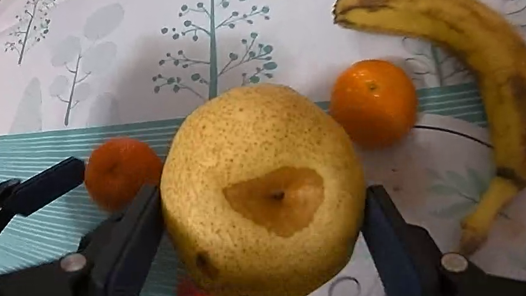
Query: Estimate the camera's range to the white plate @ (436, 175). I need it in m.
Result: The white plate @ (436, 175) sits about 0.155 m away.
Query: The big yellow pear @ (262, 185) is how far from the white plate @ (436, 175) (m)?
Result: About 0.101 m, straight-line.
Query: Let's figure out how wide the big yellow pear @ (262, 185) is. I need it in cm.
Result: Around 6.1 cm across.
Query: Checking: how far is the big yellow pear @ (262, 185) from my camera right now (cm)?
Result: Roughly 9.8 cm.
